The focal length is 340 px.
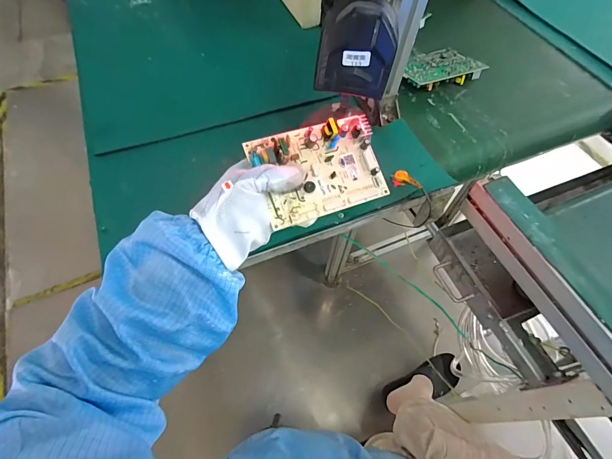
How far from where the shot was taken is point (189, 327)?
1.016 ft

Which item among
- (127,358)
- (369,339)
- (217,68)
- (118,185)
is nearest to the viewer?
(127,358)

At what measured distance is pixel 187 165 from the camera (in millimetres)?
471

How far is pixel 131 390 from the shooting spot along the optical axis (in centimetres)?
30.2

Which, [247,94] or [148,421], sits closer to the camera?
[148,421]

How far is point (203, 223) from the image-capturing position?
0.999 ft

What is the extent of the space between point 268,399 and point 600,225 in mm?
919

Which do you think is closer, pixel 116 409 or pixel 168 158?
pixel 116 409

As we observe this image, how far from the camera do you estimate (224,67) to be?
1.997 ft

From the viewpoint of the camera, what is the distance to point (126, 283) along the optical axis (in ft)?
1.010

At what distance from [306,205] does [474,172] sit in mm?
312

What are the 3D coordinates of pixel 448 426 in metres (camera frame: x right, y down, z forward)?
(0.240, 0.331, 0.571)

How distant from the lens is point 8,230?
1265mm

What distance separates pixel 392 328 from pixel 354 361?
0.527 ft

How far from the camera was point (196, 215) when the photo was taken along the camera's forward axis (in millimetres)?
309

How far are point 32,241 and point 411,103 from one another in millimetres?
1387

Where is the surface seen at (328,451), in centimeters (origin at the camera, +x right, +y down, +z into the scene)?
(3.3, 32.7, 50.0)

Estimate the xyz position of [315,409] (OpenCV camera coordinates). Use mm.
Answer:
(29, 549, 1038)

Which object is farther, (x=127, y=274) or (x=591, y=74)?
(x=591, y=74)

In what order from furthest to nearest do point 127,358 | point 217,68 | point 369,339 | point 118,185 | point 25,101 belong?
point 25,101 > point 369,339 > point 217,68 > point 118,185 > point 127,358

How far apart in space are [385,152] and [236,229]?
0.914 ft

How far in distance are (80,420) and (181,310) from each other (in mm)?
101

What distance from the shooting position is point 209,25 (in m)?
0.660
